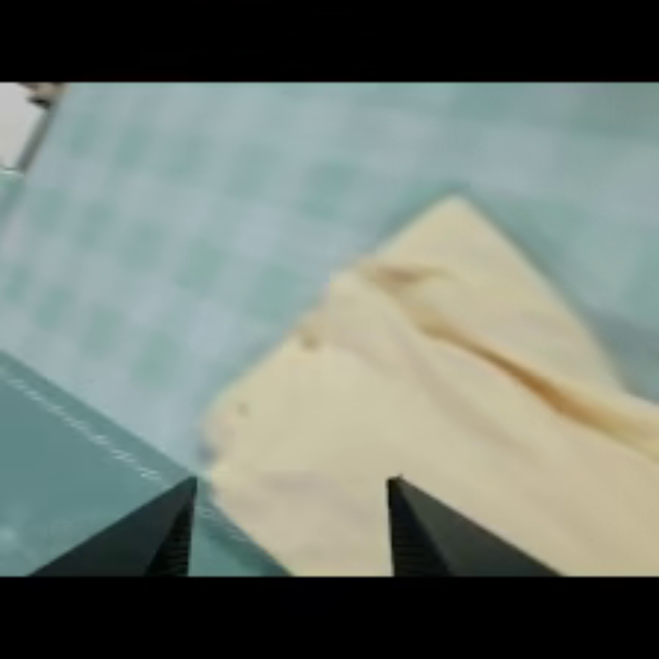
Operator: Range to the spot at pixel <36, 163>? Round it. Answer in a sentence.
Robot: The spot at pixel <36, 163> lies at roughly 0.67 metres from the camera.
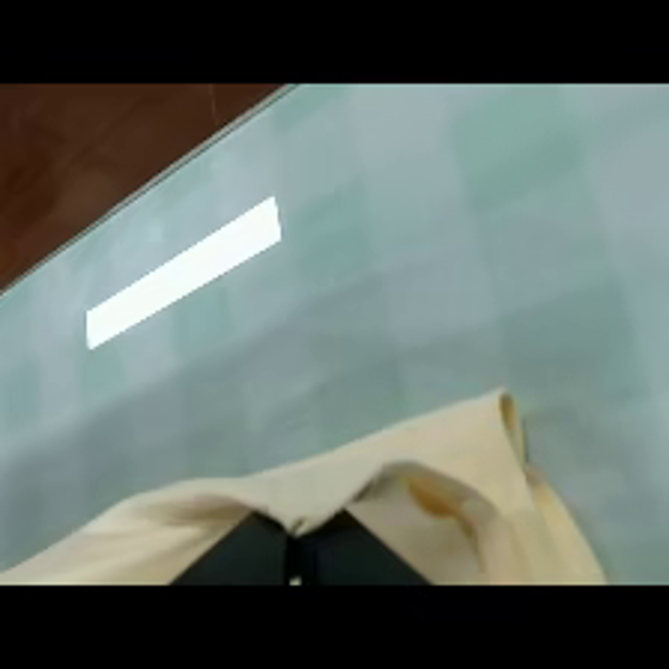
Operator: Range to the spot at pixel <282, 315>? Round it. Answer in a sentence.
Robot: The spot at pixel <282, 315> lies at roughly 0.28 metres from the camera.
